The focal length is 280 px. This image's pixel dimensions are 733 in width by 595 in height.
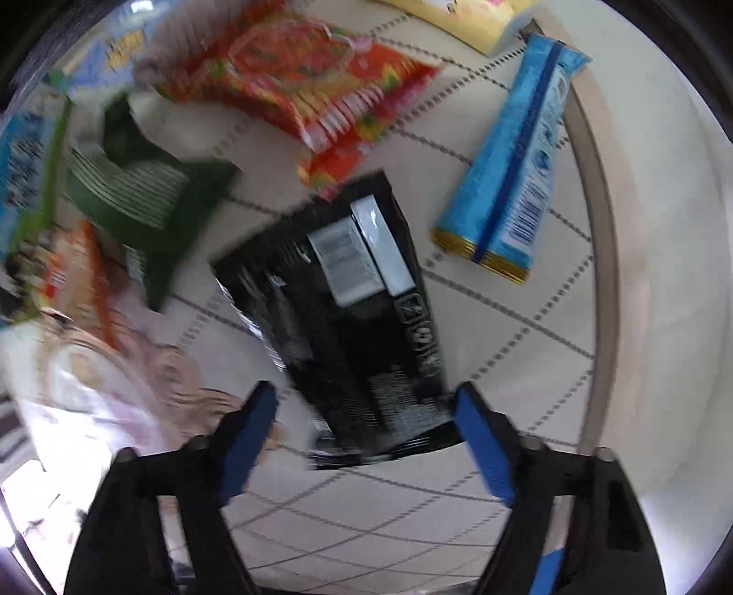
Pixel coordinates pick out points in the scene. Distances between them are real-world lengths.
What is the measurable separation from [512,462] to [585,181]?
153 mm

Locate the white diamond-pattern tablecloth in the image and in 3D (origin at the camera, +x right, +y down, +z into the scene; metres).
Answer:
[458,513], at (0.069, 0.146, 0.157)

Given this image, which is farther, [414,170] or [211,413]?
[211,413]

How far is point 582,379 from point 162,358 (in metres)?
0.258

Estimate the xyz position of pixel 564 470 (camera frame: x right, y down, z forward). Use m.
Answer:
(0.057, 0.045, 0.055)

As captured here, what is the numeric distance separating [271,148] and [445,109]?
87mm

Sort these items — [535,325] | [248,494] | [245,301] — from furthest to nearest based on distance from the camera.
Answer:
[248,494] > [535,325] > [245,301]

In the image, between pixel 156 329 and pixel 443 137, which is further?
pixel 156 329

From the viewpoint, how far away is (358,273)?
0.346 feet

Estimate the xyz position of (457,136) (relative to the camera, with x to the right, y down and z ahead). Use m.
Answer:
(0.045, -0.084, 0.111)

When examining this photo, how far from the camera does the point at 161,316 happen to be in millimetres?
130

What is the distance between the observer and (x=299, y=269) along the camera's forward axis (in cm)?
10.5

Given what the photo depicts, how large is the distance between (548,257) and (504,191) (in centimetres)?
4.7

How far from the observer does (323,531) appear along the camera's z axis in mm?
162

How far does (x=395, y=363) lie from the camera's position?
0.113 metres

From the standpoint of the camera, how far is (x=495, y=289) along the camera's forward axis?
0.125 meters

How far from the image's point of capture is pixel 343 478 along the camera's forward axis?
5.87 inches

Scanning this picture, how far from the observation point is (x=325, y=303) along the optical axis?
0.355 feet
